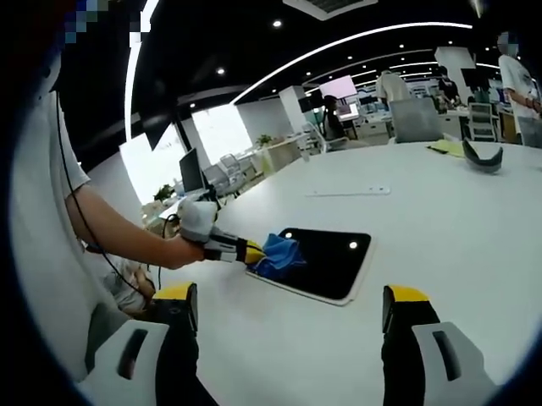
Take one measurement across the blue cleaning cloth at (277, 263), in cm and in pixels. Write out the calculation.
Physical size ≈ 9.0 cm
Edges: (269, 278), (293, 239)
Apparent size = √((293 - 269)² + (278 - 239)²) = 46 px
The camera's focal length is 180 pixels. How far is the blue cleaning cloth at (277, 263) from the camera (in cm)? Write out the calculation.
Depth = focal length · physical size / apparent size = 180 · 9.0 / 46 = 35.2 cm
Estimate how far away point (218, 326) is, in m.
0.24
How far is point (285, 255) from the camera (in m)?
0.34
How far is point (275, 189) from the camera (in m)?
0.82
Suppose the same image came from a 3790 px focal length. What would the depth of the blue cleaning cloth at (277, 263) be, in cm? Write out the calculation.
Depth = focal length · physical size / apparent size = 3790 · 9.0 / 46 = 741.5 cm
